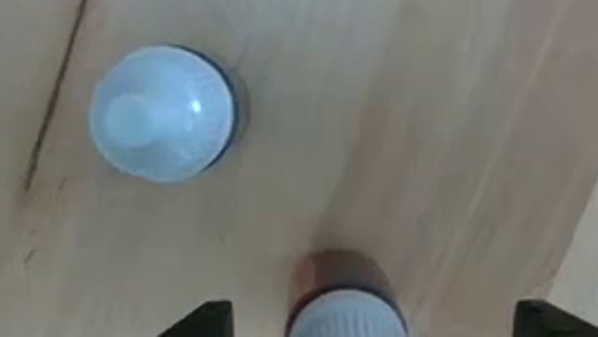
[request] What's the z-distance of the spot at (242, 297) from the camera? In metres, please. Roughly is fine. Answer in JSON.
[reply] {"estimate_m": 0.13}
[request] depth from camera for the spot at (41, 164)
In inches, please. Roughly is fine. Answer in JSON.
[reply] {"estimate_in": 5}
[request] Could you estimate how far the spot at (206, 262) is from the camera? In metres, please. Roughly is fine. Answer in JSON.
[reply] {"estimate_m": 0.13}
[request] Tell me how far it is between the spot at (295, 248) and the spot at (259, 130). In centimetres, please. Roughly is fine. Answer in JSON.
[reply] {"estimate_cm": 2}
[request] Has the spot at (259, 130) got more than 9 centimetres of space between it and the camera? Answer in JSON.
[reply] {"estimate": true}
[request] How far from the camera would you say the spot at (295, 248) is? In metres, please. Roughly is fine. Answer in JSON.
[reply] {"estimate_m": 0.13}
